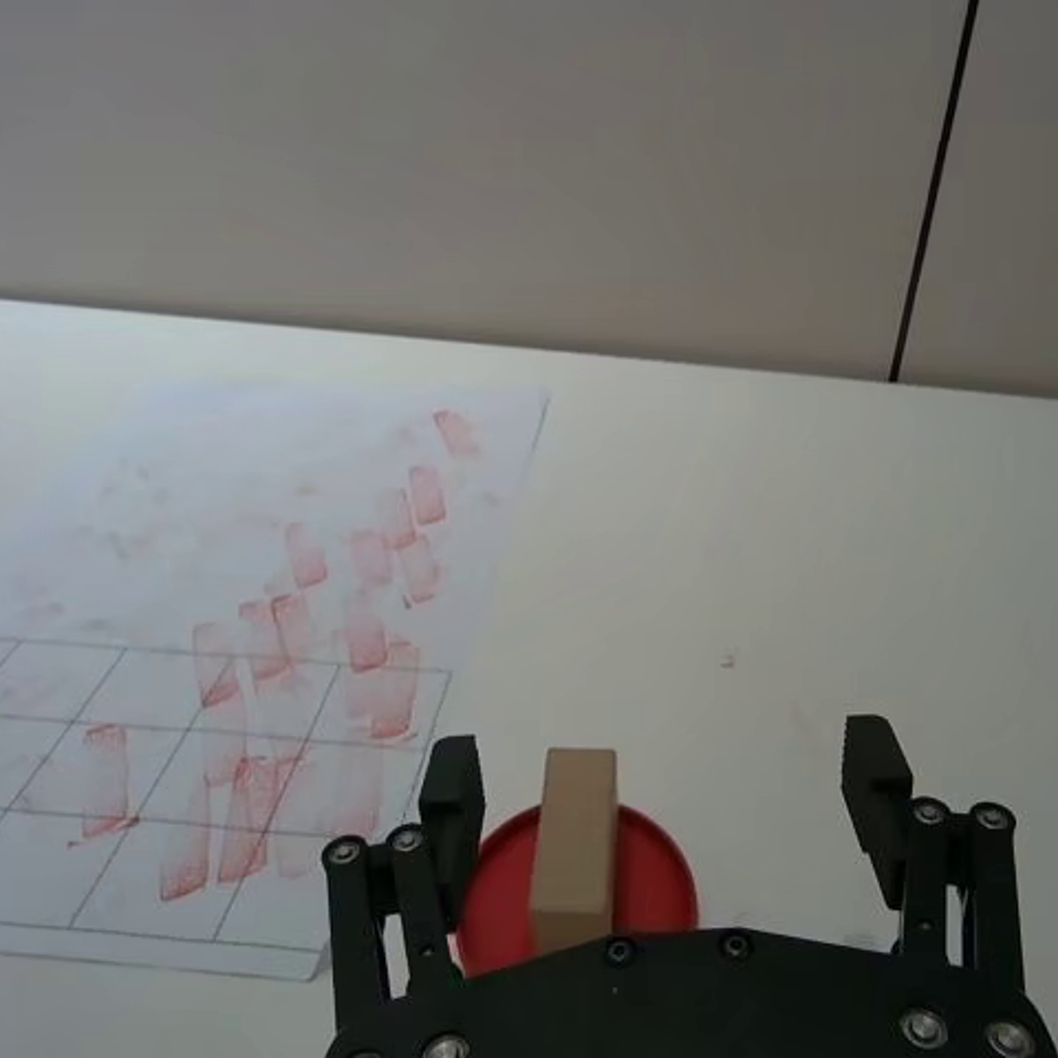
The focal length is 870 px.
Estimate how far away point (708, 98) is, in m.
0.396
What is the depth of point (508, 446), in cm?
40.9
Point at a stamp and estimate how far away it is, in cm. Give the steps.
Location: (578, 849)
Edge pixels: (536, 849), (613, 853)
Apparent size = √((613 - 536)² + (853 - 849)²) = 77 px
True size ≈ 1.8 cm
Depth = focal length · true size / apparent size = 870 · 1.8 / 77 = 20.3 cm
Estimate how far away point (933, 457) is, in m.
0.411
